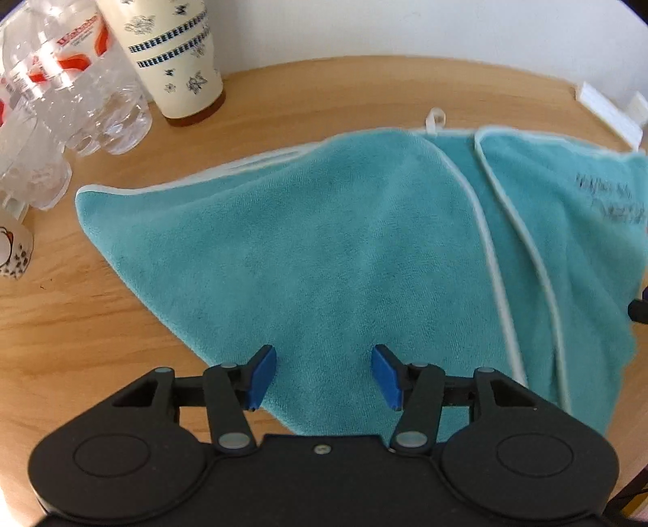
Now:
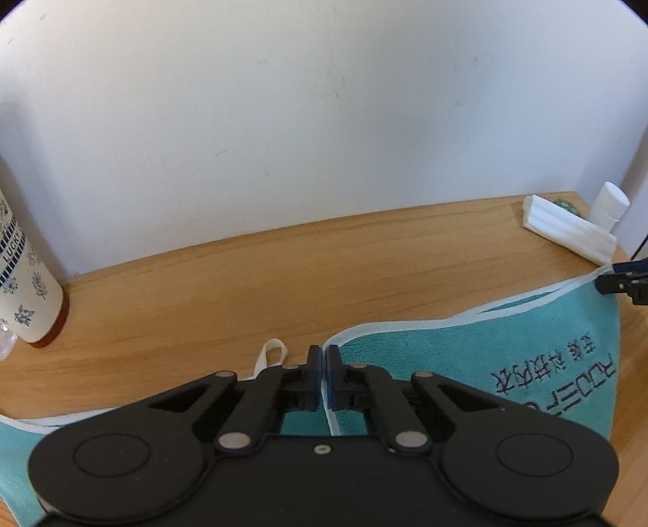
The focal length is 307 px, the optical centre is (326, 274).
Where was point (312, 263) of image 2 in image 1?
[448, 78]
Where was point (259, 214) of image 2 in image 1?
[405, 43]
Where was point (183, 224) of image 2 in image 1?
[346, 40]
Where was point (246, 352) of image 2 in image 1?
[419, 114]
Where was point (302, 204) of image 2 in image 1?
[435, 44]
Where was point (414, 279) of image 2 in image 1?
[513, 103]
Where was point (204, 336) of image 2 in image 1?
[385, 103]
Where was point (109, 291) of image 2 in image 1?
[278, 78]
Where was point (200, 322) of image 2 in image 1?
[378, 95]
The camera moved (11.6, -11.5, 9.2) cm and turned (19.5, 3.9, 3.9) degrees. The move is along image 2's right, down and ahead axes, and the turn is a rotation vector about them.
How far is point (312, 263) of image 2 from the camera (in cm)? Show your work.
In image 1: (448, 78)
Lens distortion: too large to triangulate
Depth ≈ 25.0 cm
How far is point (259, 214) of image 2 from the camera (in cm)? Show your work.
In image 1: (405, 43)
Lens distortion: too large to triangulate
Depth ≈ 26.6 cm
